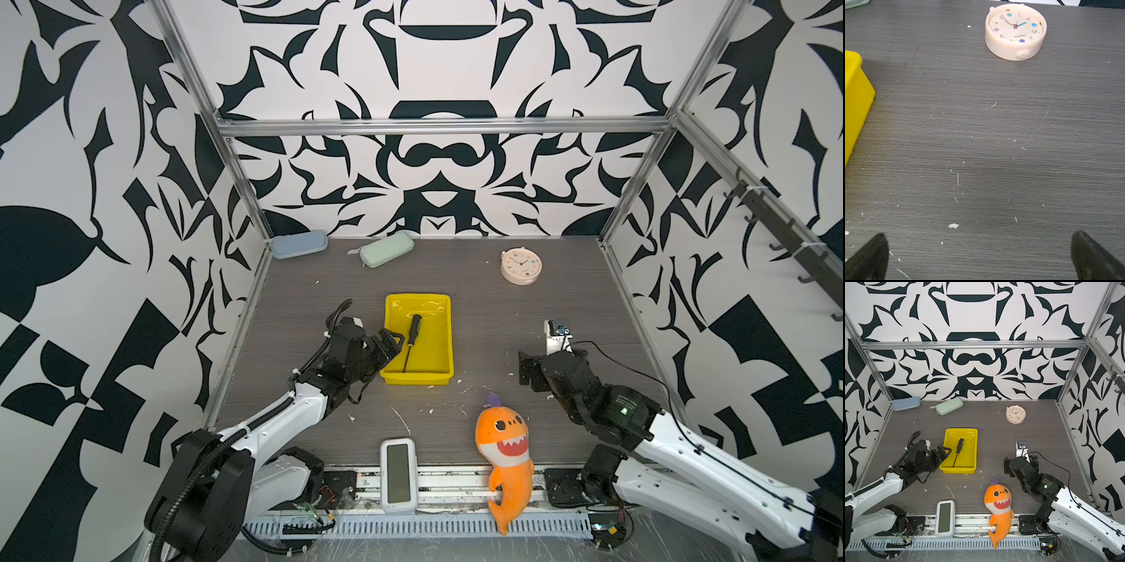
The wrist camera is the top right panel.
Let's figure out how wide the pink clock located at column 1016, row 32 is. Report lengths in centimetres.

11.6 cm

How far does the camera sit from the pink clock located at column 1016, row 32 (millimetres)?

371 mm

